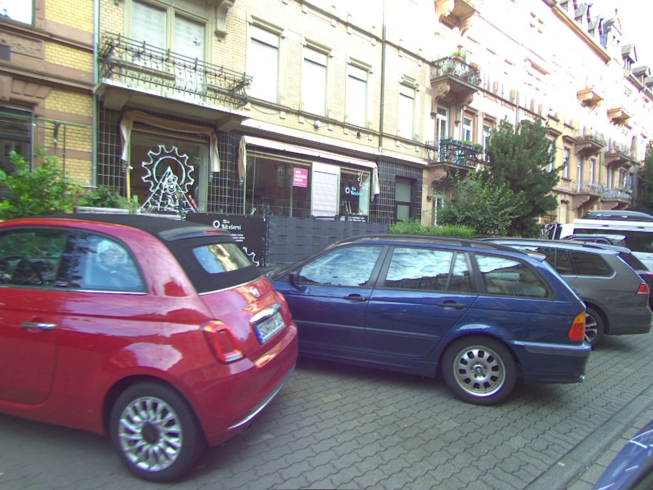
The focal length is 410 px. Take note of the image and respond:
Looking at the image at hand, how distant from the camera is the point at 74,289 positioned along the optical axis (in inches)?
100

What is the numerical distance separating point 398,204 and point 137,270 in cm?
1590

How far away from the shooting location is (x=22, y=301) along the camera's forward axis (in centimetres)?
253

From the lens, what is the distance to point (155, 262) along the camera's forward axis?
2.51 meters

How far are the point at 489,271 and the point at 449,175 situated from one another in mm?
16139

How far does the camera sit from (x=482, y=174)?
64.1 ft

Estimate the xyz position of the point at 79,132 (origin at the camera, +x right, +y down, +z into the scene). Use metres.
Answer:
(-5.95, -2.61, 9.59)

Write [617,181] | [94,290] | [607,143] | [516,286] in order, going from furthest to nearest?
[617,181] → [607,143] → [516,286] → [94,290]

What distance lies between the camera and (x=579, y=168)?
99.2 ft

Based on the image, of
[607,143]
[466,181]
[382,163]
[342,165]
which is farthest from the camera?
[607,143]

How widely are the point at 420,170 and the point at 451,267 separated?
14743mm

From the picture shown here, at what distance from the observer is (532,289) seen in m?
3.72

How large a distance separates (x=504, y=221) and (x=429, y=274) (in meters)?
12.1

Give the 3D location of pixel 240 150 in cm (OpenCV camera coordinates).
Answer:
(-258, -274, 1214)

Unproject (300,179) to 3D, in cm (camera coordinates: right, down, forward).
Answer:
(-89, -220, 1408)

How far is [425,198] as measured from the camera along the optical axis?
1834cm

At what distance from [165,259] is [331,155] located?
12.5m

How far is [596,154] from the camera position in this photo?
32319 millimetres

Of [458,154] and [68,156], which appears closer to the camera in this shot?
[68,156]

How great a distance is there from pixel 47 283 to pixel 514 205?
16.5 metres

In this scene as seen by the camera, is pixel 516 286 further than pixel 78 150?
No

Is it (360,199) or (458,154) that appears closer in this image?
(360,199)

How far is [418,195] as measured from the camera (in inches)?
707
